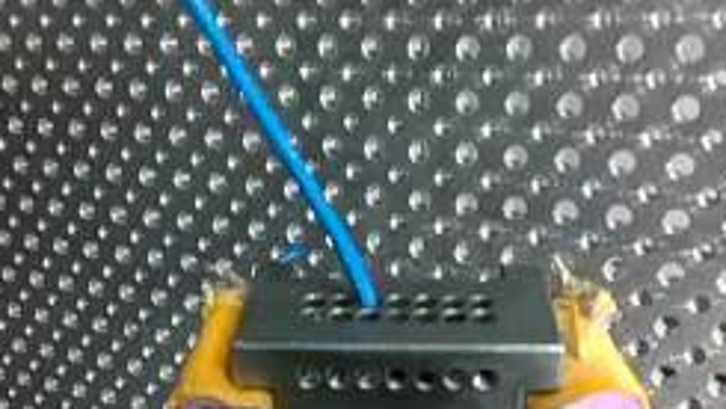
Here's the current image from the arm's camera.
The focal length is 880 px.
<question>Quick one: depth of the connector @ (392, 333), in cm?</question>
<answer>11.4</answer>
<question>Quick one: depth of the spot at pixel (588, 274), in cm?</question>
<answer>33.6</answer>
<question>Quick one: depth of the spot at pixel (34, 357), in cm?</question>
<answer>49.2</answer>
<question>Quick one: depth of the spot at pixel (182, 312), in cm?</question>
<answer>43.4</answer>
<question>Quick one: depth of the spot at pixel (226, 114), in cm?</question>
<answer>39.8</answer>
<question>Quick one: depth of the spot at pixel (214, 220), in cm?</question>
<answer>41.3</answer>
